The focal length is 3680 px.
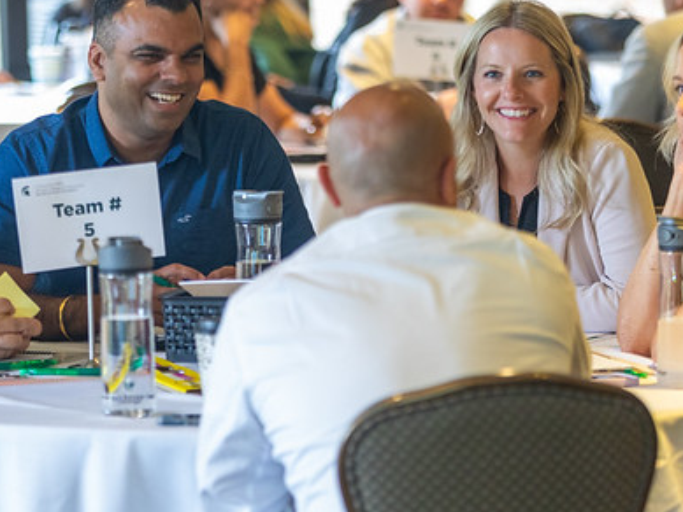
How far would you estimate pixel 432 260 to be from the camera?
4.31 meters

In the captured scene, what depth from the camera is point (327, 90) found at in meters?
14.7

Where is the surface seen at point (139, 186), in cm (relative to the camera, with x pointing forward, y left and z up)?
(602, 33, 11)

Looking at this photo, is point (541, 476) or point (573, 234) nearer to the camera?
point (541, 476)

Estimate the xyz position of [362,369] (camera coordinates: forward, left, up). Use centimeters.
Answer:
(422, -2, -13)

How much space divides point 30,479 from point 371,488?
102 centimetres

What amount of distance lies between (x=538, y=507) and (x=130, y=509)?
3.11 feet

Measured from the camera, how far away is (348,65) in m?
13.1

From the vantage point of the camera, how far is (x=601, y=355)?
6.13m

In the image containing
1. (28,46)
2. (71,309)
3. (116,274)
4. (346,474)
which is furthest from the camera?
(28,46)

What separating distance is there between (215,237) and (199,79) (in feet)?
1.01

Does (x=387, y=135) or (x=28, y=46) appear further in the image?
(x=28, y=46)

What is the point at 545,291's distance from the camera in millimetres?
4424

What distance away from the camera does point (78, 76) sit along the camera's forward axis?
1377 cm

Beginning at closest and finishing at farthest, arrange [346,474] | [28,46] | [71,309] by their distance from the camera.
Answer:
[346,474], [71,309], [28,46]

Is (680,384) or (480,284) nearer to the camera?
(480,284)

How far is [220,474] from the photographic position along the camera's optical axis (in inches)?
180

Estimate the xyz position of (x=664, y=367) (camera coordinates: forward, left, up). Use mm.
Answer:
(5468, -479, -165)

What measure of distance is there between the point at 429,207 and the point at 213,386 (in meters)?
0.34

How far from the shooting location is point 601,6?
19924 millimetres

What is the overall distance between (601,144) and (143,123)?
92 centimetres

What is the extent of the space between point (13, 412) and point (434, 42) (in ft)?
23.3

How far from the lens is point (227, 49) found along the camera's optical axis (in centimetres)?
1302
